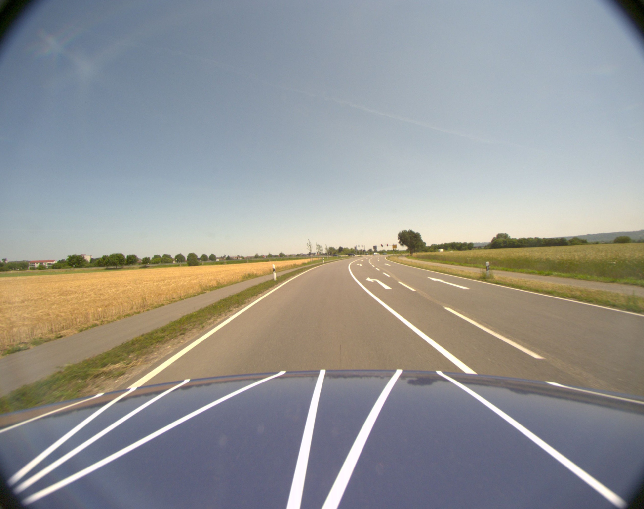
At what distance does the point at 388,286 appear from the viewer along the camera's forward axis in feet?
37.0

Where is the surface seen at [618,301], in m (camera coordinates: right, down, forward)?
(9.29, 1.38, 7.12)

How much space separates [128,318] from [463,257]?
3254 centimetres

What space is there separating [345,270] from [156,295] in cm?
1489

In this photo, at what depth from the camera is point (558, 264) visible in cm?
1541

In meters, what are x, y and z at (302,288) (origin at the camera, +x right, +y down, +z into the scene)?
(-1.00, 1.57, 11.18)

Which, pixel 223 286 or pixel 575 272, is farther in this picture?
pixel 223 286

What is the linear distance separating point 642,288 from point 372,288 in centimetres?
1100

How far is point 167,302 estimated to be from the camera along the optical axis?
46.4 feet

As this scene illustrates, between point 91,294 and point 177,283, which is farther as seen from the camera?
point 177,283

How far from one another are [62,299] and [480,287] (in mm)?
22579

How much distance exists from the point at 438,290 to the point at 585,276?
9.04 metres

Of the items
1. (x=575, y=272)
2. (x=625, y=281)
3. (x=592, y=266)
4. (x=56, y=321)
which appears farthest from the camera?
(x=575, y=272)

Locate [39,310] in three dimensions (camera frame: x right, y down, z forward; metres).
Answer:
(-13.09, 2.47, 10.43)

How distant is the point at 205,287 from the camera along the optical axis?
1886 centimetres

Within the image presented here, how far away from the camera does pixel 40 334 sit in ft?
26.3

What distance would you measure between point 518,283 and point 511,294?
3069 millimetres

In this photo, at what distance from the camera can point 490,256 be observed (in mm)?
22918

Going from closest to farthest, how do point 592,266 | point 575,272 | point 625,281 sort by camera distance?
1. point 625,281
2. point 592,266
3. point 575,272

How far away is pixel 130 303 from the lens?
11.9 meters

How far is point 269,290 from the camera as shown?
10.9 metres

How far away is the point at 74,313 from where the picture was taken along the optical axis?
31.3ft

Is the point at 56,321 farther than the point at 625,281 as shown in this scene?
No
